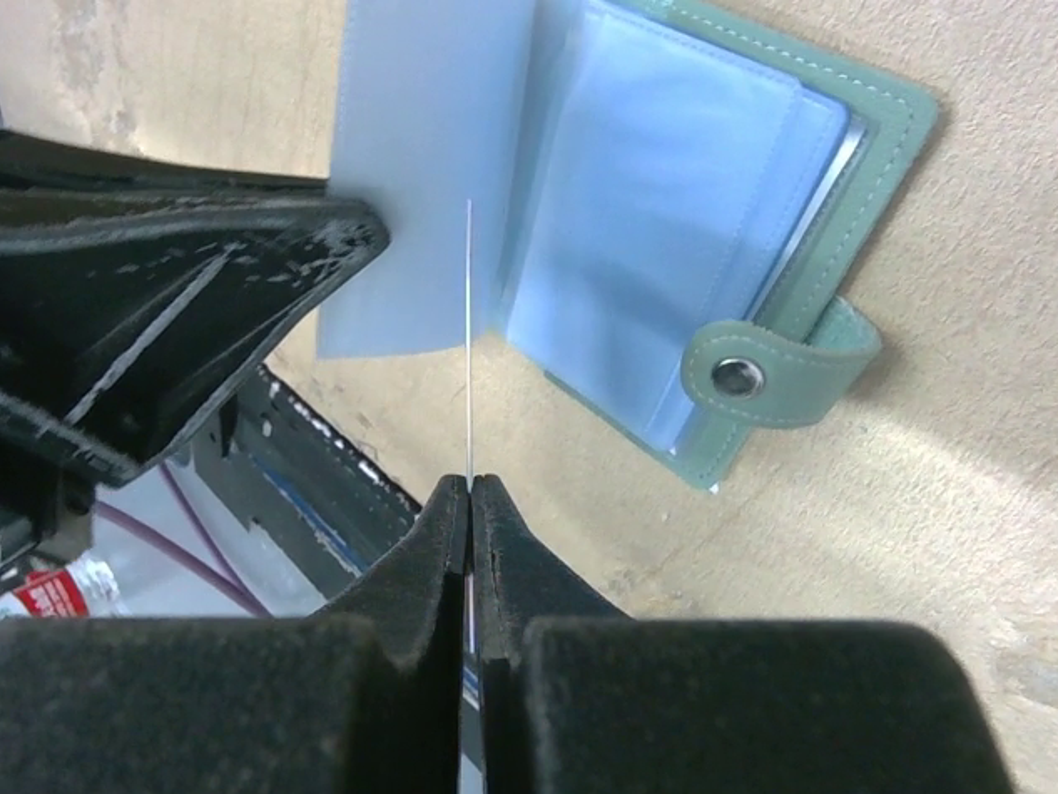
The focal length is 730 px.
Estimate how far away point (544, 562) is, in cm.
9.6
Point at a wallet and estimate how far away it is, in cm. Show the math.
Position in the image: (674, 154)
Opposite edges: (333, 153), (841, 279)
Size in the image = √((841 − 333)² + (279 − 153)²) = 523 px
Physical size ≈ 11.0 cm
Distance from the camera = focal length × physical size ÷ size in the image = 730 × 11.0 ÷ 523 = 15.4 cm
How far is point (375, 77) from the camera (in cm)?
14.9
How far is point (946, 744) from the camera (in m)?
0.030
